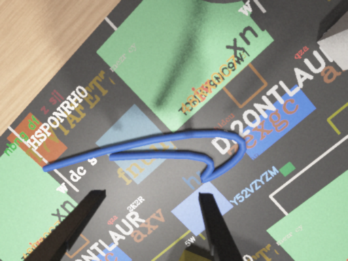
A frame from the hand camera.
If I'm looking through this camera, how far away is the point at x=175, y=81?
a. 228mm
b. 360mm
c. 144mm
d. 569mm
c. 144mm
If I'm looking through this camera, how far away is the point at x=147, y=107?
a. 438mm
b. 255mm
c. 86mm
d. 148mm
d. 148mm
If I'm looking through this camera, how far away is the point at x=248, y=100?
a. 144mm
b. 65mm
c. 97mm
a. 144mm
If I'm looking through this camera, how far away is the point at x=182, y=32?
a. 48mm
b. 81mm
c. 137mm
c. 137mm
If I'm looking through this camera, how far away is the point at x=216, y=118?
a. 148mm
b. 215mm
a. 148mm
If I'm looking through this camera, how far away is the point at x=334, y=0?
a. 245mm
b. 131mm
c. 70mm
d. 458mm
b. 131mm
